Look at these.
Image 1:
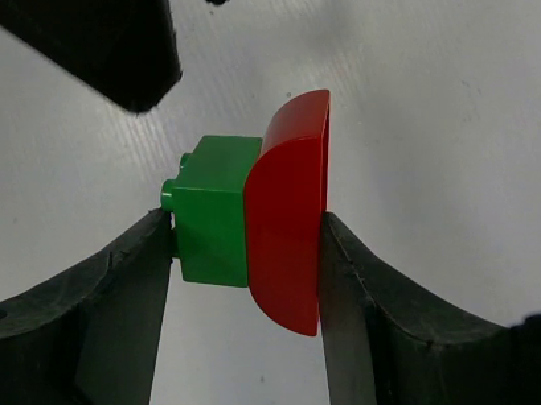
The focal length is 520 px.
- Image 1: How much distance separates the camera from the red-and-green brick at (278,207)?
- 13.1 cm
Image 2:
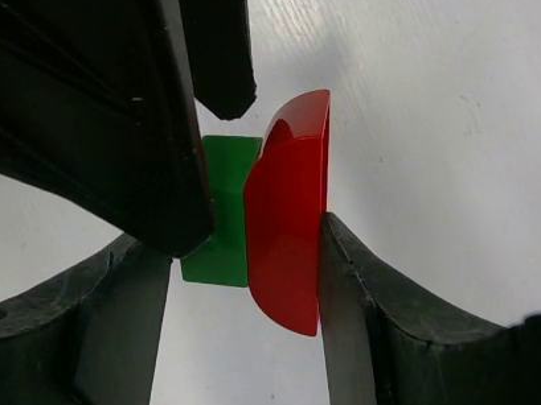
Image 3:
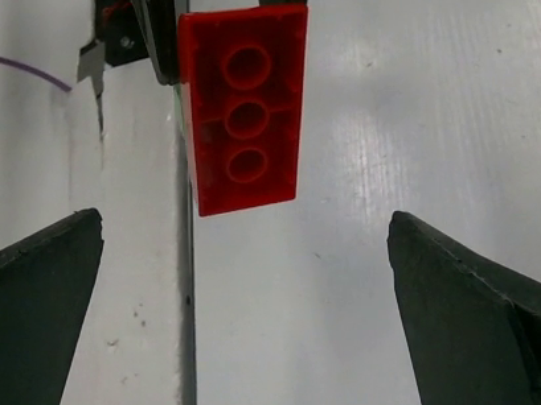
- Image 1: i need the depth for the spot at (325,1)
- 32.4 cm
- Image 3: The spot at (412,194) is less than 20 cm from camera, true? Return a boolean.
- False
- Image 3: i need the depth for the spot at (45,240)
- 11.8 cm
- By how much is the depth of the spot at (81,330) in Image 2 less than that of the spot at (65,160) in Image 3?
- 45.9 cm
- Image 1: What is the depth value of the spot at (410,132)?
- 32.6 cm
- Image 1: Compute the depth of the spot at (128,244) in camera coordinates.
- 11.5 cm
